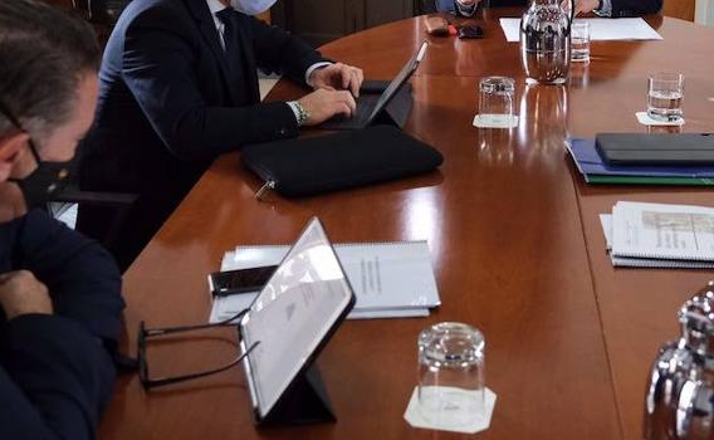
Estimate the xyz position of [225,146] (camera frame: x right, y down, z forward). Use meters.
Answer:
(-0.26, -0.15, 2.26)

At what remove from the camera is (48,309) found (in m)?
1.40

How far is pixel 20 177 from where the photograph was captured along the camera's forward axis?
51.0 inches

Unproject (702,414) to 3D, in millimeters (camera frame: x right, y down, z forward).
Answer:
(316, 177, 1042)

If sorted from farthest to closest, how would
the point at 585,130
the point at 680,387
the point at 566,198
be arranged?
the point at 585,130 > the point at 566,198 > the point at 680,387

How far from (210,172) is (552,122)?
2.52 ft

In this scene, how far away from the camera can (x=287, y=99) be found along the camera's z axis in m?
2.65

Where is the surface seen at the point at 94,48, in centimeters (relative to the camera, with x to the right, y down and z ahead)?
(-31, -20, 133)

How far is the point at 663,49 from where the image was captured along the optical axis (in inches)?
123

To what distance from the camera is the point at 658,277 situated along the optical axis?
167cm

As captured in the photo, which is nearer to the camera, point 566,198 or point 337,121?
point 566,198

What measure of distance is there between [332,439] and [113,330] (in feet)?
1.11

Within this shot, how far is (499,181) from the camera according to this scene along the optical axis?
2.09 meters

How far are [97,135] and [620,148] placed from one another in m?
1.09

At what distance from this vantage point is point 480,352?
1.36 meters

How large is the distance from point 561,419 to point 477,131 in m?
1.17

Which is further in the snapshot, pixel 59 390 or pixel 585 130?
pixel 585 130

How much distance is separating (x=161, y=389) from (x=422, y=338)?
1.05 feet

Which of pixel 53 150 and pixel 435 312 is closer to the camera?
pixel 53 150

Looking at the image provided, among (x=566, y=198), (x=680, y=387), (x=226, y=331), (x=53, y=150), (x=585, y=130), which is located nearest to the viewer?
(x=680, y=387)

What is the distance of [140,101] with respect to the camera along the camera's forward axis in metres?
2.32

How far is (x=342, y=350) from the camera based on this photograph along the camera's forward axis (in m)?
1.48

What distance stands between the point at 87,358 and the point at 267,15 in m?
4.82
